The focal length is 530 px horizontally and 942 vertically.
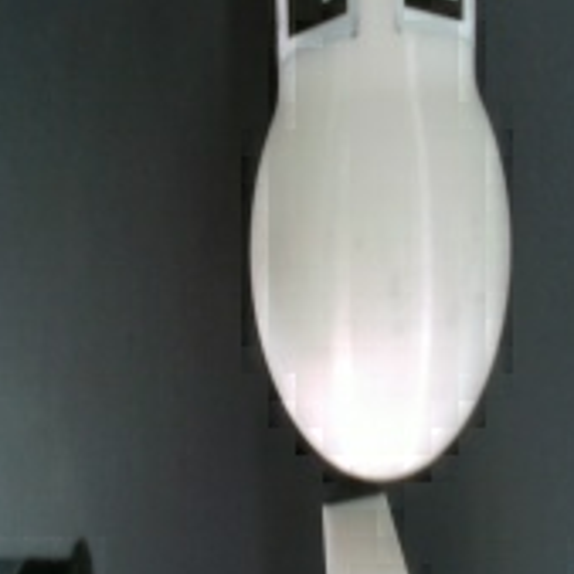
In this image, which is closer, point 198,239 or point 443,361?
point 443,361

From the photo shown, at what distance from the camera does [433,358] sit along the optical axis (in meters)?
0.107

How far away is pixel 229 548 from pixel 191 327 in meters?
0.042

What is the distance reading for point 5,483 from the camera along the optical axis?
0.164 meters

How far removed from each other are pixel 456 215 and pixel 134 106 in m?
0.092

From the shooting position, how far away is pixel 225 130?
0.154 metres

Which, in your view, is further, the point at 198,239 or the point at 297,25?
the point at 198,239

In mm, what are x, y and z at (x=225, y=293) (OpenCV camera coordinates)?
(-18, 1, 160)

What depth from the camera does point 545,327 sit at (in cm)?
16.5

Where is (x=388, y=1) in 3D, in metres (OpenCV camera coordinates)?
(0.020, -0.032, 0.108)

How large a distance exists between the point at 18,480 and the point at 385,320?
0.120m

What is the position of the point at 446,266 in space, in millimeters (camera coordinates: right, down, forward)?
(31, -2, 104)

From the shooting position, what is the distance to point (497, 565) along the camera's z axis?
0.575 ft

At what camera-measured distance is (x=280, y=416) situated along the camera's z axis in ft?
0.543

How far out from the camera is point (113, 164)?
154 mm

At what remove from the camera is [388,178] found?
10.3 cm

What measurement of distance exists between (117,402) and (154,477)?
17 mm

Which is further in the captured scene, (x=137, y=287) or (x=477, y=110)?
(x=137, y=287)

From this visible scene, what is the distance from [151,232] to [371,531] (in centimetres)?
8.2

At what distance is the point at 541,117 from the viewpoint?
0.516ft

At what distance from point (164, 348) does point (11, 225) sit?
4.6cm
